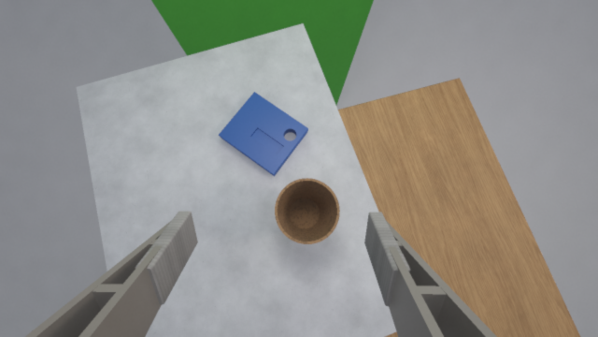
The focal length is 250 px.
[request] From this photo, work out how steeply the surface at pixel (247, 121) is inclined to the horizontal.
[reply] Roughly 0°
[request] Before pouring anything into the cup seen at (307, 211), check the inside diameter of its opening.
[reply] Roughly 7 cm
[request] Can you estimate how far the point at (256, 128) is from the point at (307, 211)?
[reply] Roughly 16 cm
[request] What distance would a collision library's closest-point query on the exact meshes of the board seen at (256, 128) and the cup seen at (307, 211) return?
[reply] Roughly 5 cm
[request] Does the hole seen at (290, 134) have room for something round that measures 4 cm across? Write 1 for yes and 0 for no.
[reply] 0
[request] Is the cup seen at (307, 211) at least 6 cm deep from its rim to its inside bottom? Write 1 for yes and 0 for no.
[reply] 1
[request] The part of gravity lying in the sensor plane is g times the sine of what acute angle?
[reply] Roughly 12°
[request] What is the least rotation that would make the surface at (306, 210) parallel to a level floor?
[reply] Roughly 0°
